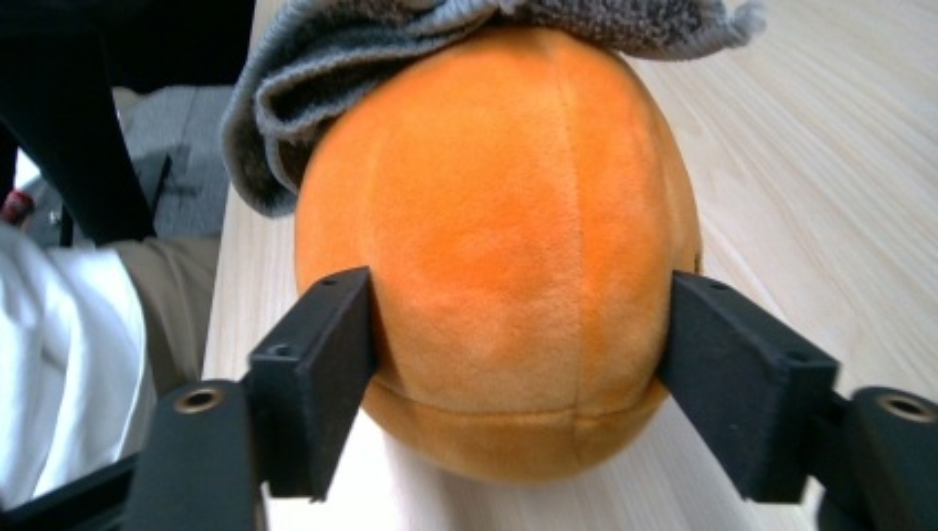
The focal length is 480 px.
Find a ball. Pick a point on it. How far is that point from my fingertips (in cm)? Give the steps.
Where the fingertips would meet: pixel (507, 293), depth ≈ 11.2 cm
Ball: pixel (498, 222), depth ≈ 8.2 cm
Forward = object depth − fingertip depth = 8.2 − 11.2 = -3.0 cm
Right of the fingertips ≈ -0.4 cm
Down from the fingertips ≈ -1.4 cm
Straight-line distance = √(forward² + right² + down²) = √((-3.0)² + (-0.4)² + (-1.4)²) = 3.3 cm
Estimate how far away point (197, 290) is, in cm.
31.9
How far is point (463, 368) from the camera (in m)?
0.084
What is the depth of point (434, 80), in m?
0.091
